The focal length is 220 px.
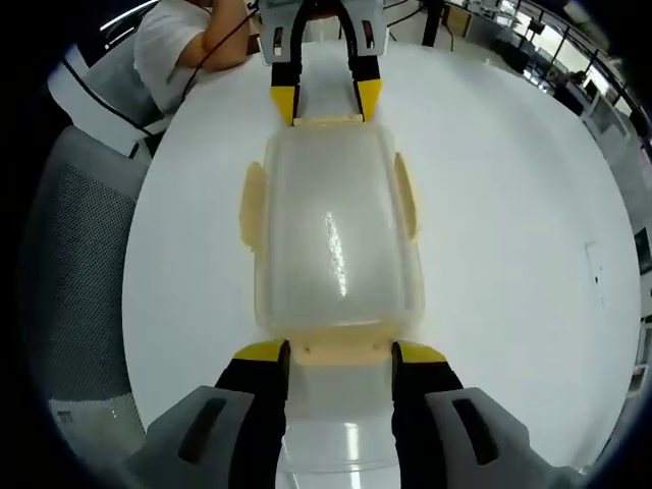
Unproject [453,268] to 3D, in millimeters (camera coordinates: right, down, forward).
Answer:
(85, 14, 137)

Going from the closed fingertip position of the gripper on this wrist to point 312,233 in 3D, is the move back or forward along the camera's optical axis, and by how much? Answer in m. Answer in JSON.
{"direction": "forward", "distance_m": 0.021}

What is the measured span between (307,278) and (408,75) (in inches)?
11.44

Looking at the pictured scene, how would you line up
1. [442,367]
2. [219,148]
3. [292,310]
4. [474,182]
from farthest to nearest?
[219,148] > [474,182] > [292,310] > [442,367]

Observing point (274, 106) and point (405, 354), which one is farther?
point (274, 106)

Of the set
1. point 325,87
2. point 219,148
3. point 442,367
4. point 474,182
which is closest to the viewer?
point 442,367

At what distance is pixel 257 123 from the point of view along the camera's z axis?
7.45 inches

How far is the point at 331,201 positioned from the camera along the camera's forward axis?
155 mm

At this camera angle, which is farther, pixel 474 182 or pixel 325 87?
pixel 325 87

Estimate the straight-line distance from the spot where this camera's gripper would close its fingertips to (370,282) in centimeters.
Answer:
3.7

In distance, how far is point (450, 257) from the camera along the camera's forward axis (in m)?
0.139

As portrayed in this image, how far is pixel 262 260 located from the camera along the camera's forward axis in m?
0.144

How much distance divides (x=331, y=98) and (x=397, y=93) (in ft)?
0.259

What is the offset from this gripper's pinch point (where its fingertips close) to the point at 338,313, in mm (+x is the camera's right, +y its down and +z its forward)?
(-8, -15, 4)

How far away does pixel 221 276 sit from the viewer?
0.144 meters

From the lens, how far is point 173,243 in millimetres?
155

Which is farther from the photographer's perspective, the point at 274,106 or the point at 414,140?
the point at 274,106

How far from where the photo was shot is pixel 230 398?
0.049 meters

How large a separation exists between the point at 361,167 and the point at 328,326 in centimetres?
12.0

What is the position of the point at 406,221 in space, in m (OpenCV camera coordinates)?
(0.049, -0.018, 0.137)

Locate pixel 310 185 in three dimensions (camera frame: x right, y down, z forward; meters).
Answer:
(-0.018, -0.048, 0.159)

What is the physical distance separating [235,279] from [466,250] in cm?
17.0

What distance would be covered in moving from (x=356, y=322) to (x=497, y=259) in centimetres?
12.3

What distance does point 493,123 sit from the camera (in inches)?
7.21

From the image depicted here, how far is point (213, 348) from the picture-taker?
0.129 m

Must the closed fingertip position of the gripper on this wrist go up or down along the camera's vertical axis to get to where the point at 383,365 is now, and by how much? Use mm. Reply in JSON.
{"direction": "down", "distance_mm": 19}

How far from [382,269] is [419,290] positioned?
29 millimetres
